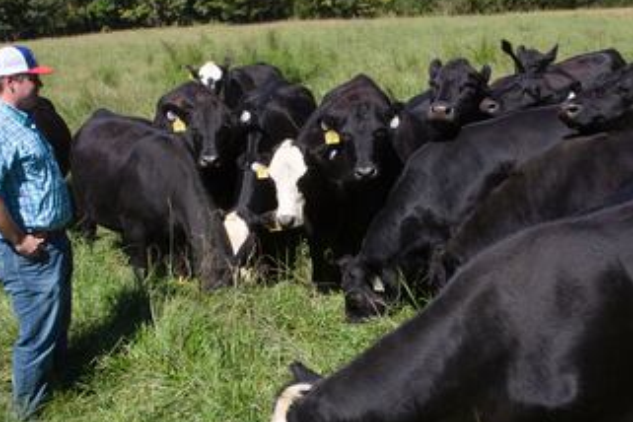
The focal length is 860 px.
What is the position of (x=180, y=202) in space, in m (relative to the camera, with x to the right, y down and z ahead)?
(-1.20, -0.07, 7.72)

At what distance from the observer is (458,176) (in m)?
6.85

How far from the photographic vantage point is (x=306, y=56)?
18517 millimetres

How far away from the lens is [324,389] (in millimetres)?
3581

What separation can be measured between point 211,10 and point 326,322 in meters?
64.3

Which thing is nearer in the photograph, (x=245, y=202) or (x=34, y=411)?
(x=34, y=411)

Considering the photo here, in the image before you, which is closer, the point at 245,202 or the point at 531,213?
the point at 531,213

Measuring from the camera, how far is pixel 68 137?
11878 millimetres

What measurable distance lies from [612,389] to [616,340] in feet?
0.67

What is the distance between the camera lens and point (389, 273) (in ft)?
22.3

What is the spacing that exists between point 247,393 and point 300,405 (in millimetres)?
1535

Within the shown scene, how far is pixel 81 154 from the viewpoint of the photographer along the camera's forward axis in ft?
30.6

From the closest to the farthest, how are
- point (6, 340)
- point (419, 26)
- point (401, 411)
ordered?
point (401, 411), point (6, 340), point (419, 26)

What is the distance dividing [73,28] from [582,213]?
72.5m

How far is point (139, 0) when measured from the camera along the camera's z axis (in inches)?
2774

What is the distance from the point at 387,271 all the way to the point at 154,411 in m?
2.38

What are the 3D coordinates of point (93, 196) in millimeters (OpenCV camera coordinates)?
(-2241, -142, 8800)

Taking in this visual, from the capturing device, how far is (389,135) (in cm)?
818

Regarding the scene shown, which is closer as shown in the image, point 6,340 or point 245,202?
point 6,340

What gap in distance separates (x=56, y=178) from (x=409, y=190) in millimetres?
2827

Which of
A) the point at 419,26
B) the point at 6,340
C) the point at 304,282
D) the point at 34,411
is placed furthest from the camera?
the point at 419,26

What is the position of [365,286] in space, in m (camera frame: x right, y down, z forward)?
(0.39, 0.60, 6.74)

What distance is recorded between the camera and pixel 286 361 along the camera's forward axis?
5.57 m
